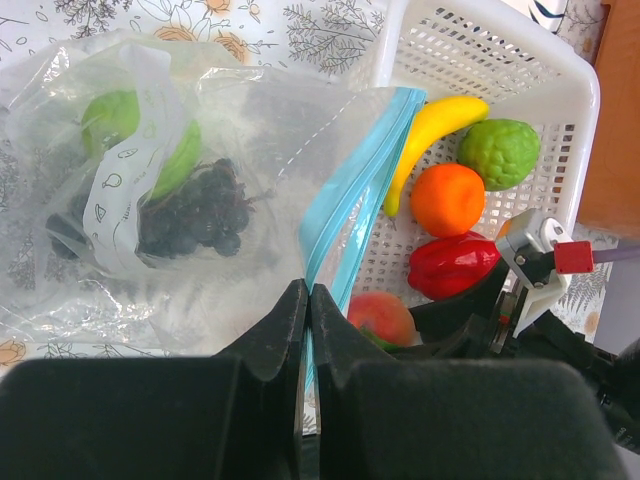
1. In a horizontally flipped, selfie-style version of this photo, is the banana at <435, 126> on the right or left?
Left.
2. If the hand sits mid-frame, which side of it, left or right, has more room to spare because of the banana at <435, 126>?
Left.
